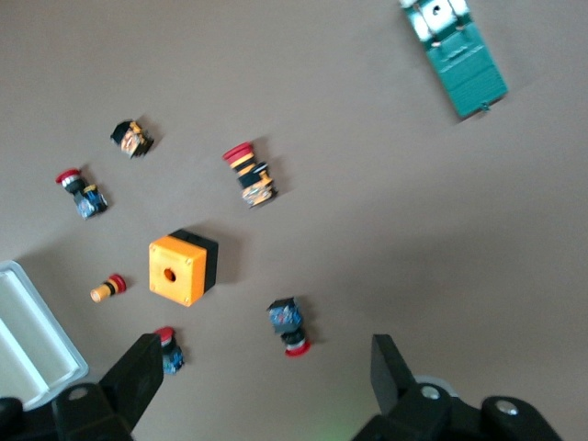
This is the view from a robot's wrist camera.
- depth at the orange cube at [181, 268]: 18.7 inches.
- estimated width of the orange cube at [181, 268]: 3.6 inches.
